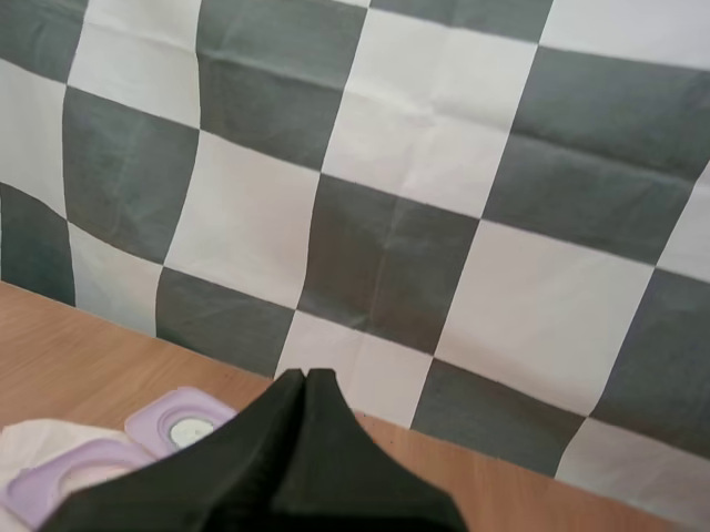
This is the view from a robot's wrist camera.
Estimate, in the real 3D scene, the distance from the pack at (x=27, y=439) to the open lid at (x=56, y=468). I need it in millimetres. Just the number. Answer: 30
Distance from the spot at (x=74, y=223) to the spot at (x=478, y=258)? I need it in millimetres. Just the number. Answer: 465
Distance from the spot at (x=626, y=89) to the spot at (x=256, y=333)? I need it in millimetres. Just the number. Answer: 419
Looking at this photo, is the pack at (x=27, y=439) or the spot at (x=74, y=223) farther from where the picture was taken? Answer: spot at (x=74, y=223)
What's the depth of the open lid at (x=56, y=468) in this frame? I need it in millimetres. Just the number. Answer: 212
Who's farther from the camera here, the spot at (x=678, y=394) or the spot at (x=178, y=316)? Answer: spot at (x=178, y=316)
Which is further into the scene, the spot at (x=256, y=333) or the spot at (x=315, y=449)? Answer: spot at (x=256, y=333)
